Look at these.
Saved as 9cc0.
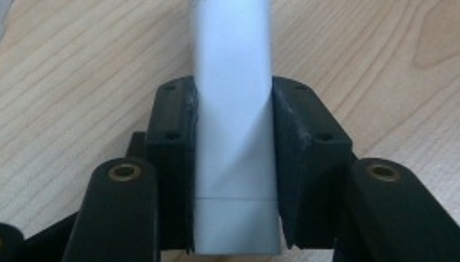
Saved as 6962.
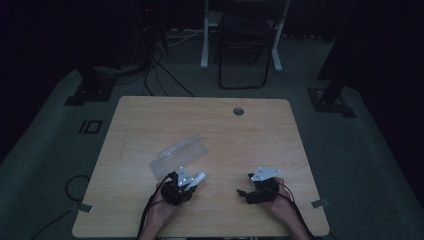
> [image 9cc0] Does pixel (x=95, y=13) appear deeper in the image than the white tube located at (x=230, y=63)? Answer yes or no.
yes
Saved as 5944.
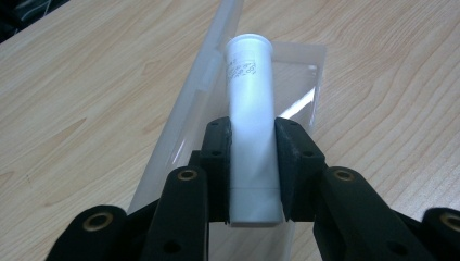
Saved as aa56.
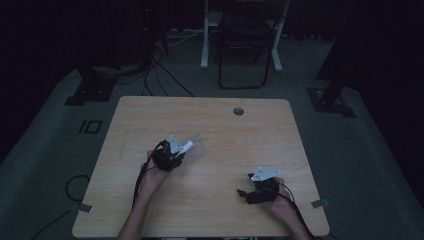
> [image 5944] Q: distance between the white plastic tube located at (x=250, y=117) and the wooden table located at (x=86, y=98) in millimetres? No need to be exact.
approx 188 millimeters
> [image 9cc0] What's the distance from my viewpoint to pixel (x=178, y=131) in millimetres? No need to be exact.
79 millimeters, roughly.
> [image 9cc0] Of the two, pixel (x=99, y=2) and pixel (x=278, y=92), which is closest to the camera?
Pixel (x=278, y=92) is closest.
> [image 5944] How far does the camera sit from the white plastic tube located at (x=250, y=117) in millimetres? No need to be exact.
Somewhere near 99 millimeters.
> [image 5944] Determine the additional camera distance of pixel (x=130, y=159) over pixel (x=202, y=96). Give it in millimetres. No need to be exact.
Around 90 millimeters deeper.
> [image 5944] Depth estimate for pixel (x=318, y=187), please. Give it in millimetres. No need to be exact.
Estimated at 74 millimeters.
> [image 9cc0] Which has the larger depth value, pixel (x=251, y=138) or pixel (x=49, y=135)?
Pixel (x=49, y=135), I'd say.
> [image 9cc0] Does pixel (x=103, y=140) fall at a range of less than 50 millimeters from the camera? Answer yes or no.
no
